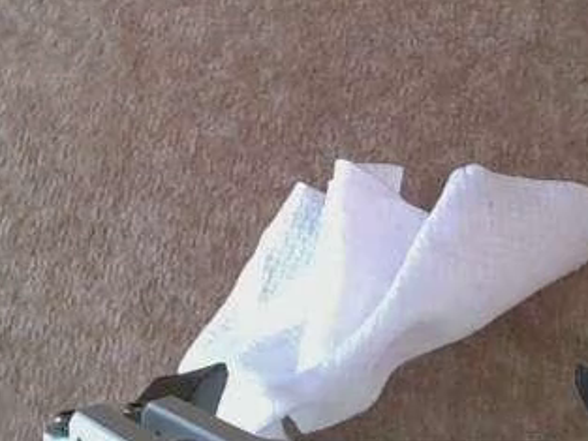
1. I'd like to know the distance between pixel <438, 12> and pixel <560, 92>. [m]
0.06 m
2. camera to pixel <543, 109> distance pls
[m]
0.27 m
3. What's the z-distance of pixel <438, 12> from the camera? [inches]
12 in
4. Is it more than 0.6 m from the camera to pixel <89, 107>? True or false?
false
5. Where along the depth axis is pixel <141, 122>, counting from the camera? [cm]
31 cm
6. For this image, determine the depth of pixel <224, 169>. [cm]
29 cm
